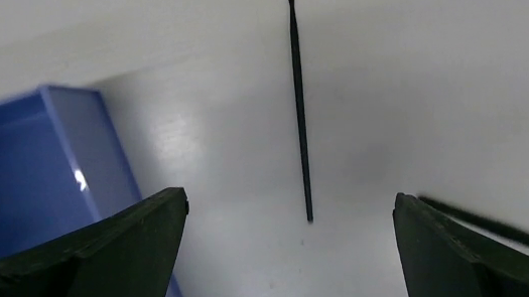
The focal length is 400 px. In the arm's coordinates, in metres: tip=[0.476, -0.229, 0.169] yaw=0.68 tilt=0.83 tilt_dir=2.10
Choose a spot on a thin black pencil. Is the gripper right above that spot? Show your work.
Thin black pencil: at (297, 76)
Spot straight below the gripper: (262, 165)
Error right in the picture: about 0.025 m
Error up in the picture: about 0.066 m
Picture right, in the arm's axes = (cos(yaw), sin(yaw)) = (cos(0.68), sin(0.68)) = (0.778, 0.629)
Picture up, in the arm's axes = (-sin(yaw), cos(yaw)) = (-0.629, 0.778)
Move = error right * picture right + error up * picture up = 0.025 * (0.778, 0.629) + 0.066 * (-0.629, 0.778) = (-0.022, 0.067) m
Goal = tip + move = (0.476, -0.229) + (-0.022, 0.067) = (0.454, -0.162) m
Distance to move = sqrt((-0.022)^2 + 0.067^2) = 0.071 m
Lined up (within 0.02 m)? 0.071 >= 0.02, so no
